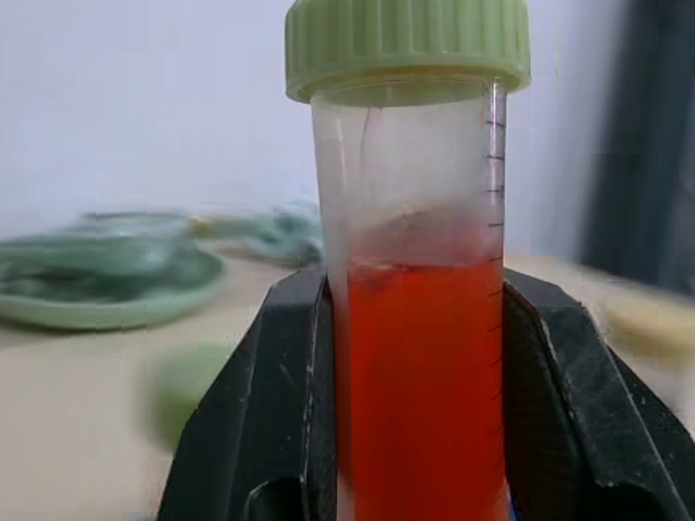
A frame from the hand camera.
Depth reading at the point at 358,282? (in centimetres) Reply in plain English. Looks like 8.2 centimeters.
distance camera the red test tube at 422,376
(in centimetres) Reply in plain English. Roughly 7.9 centimeters from the viewpoint.
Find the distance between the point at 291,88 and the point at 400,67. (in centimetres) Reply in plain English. It's about 1.7 centimeters.
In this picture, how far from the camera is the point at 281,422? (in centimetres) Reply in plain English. It's 6.3 centimeters away.
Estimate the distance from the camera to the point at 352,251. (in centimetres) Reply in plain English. Its depth is about 8.2 centimeters.
